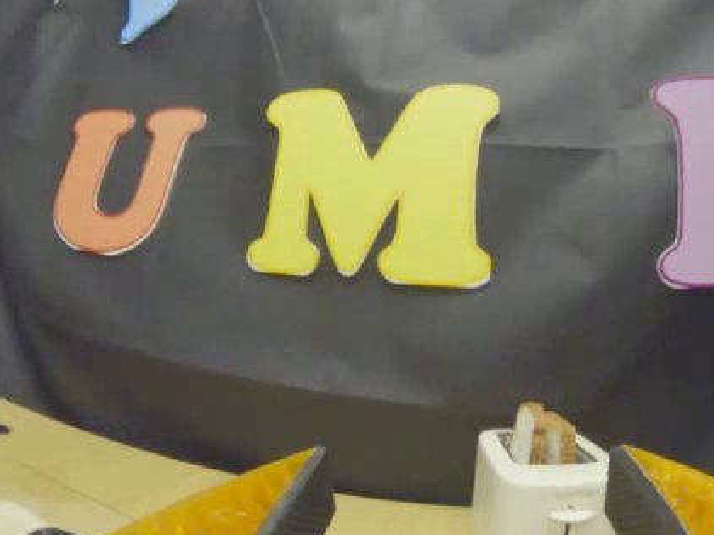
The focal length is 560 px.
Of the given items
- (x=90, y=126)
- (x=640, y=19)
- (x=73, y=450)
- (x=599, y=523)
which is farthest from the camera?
(x=90, y=126)

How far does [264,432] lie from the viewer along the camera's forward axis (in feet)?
2.54

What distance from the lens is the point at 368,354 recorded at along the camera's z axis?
729mm

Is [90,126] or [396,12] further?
[90,126]

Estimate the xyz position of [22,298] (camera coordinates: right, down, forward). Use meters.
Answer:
(-0.679, 0.072, 0.972)

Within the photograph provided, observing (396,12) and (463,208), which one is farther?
(396,12)

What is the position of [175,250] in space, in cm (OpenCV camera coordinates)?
(-29.1, -2.9, 86.1)

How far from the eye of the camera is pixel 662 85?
2.082 ft

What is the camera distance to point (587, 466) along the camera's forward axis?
0.46 m

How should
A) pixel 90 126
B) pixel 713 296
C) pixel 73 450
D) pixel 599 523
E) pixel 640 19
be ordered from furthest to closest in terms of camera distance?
pixel 90 126 > pixel 73 450 > pixel 640 19 > pixel 713 296 > pixel 599 523

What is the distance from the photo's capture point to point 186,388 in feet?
2.69

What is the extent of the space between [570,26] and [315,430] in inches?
29.86

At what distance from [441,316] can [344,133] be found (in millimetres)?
331

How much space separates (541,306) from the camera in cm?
65.7

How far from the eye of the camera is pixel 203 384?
808mm

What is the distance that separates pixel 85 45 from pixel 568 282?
1.15m

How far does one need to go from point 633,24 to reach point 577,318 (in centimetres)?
49.5

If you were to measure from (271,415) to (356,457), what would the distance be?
0.14m

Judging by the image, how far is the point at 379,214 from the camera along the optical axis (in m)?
0.75

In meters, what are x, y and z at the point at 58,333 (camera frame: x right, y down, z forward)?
(-0.563, 0.139, 0.927)

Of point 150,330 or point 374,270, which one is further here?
point 150,330

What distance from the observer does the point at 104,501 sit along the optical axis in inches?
24.13

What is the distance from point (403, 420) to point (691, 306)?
40.3 cm
